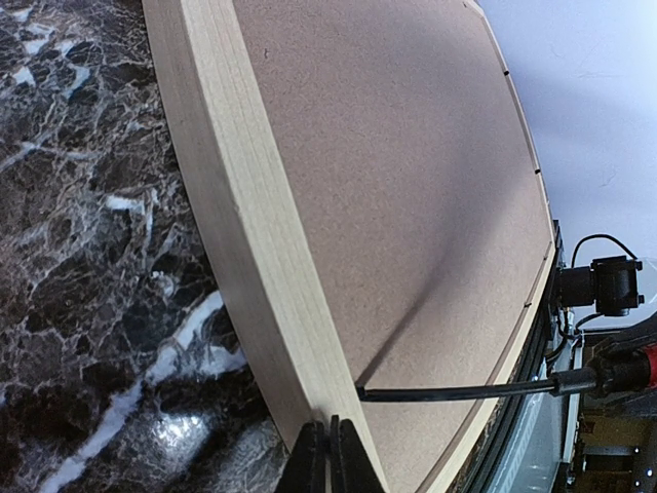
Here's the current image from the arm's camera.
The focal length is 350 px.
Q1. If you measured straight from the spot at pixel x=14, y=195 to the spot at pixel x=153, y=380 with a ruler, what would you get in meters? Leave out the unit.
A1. 0.062

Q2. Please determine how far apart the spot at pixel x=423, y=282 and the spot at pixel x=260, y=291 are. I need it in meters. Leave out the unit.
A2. 0.102

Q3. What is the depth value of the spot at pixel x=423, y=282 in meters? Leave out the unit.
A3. 0.168

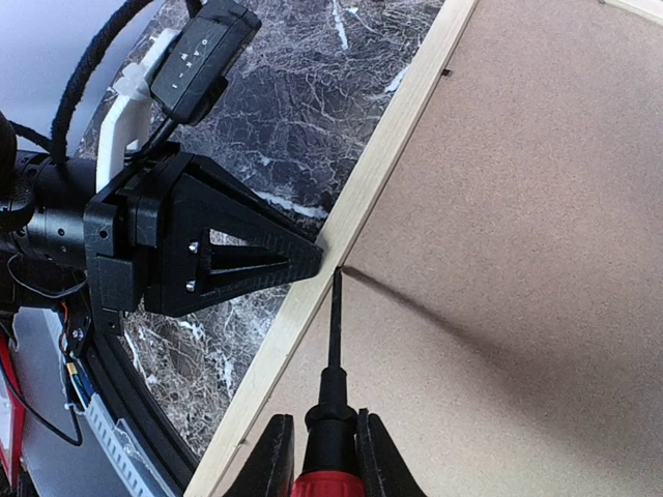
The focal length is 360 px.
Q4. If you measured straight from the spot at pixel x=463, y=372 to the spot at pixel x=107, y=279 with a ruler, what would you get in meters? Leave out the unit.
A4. 0.157

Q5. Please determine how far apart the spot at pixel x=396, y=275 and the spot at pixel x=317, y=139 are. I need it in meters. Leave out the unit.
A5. 0.111

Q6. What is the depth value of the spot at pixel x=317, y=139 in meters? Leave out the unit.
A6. 0.228

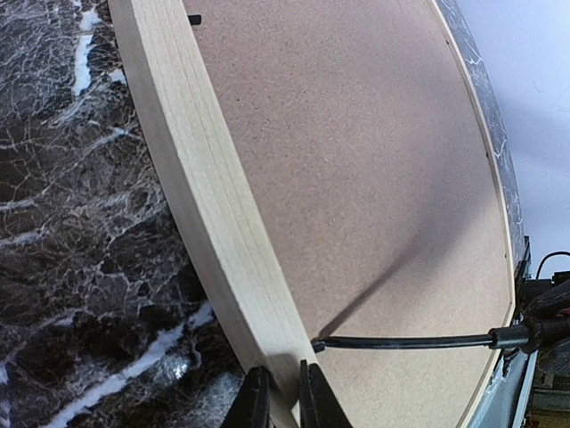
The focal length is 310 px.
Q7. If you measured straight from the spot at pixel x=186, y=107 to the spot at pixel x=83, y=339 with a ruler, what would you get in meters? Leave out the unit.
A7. 0.078

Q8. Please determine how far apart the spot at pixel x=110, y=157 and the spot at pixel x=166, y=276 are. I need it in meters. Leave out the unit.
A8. 0.044

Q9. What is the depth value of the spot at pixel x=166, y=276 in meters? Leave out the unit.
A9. 0.097

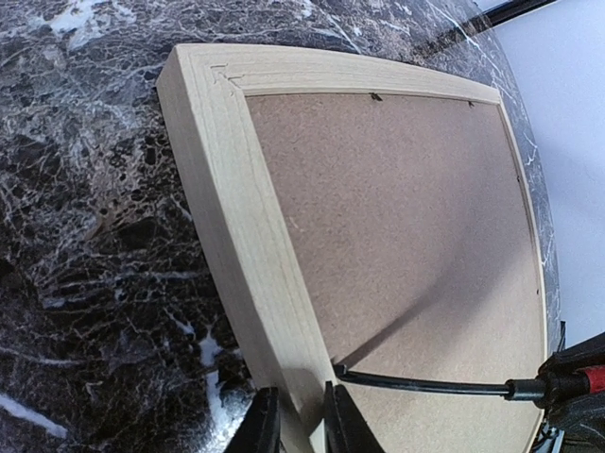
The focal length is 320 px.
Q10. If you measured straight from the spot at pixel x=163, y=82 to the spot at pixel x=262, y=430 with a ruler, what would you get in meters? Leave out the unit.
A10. 0.107

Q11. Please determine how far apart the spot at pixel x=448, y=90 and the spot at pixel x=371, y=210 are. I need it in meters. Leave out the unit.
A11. 0.131

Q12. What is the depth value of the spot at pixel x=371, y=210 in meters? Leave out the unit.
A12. 0.131

